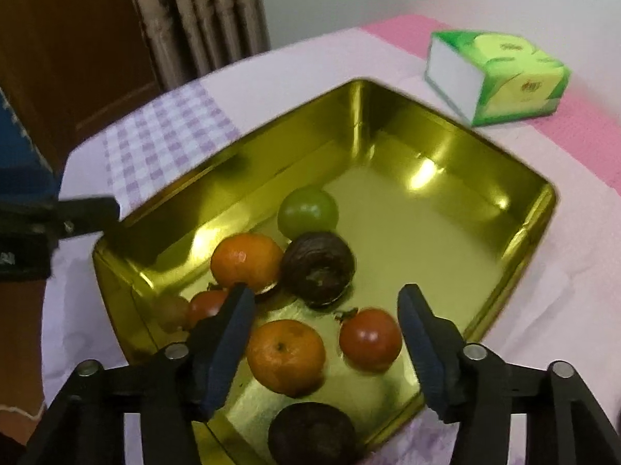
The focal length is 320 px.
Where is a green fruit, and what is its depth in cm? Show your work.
Pixel: (309, 210)
Endpoints: (277, 217), (336, 204)
Span in pixels = sqrt((336 - 277)^2 + (217 - 204)^2) = 60 px
Real span: about 3.6 cm
Distance from the camera = focal length * real span / span in pixels = 320 * 3.6 / 60 = 19.2 cm
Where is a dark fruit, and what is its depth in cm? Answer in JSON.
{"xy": [312, 440], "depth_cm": 11.0}
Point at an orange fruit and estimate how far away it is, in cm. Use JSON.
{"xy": [286, 352], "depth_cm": 13.5}
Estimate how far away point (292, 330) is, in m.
0.143
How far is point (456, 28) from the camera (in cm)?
43.4
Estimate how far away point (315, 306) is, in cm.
17.7
